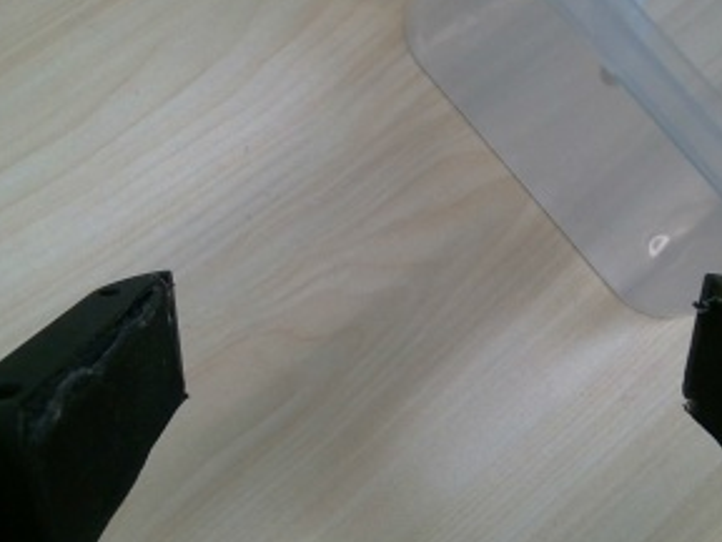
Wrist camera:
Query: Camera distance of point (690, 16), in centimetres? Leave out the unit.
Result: 23.2
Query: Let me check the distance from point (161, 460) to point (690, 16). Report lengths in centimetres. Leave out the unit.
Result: 28.5
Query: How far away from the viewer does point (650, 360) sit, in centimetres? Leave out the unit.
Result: 20.9
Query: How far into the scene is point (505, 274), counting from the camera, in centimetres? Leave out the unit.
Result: 21.3
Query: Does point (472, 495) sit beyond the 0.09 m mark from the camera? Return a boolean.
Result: True
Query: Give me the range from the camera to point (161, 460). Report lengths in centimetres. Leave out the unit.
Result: 19.9
